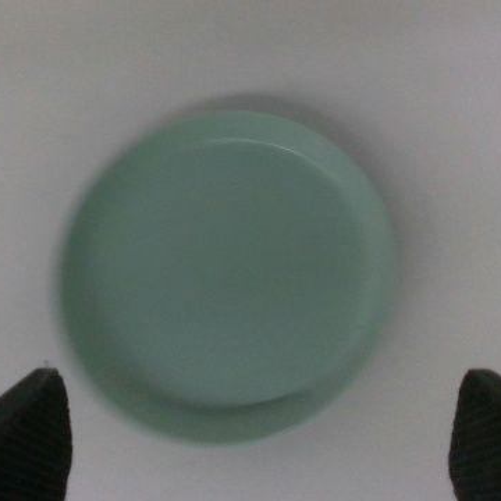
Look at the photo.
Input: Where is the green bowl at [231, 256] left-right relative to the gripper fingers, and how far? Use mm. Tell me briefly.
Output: 3 millimetres to the left.
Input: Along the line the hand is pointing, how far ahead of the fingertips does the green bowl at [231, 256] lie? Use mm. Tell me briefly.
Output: 242 millimetres more.
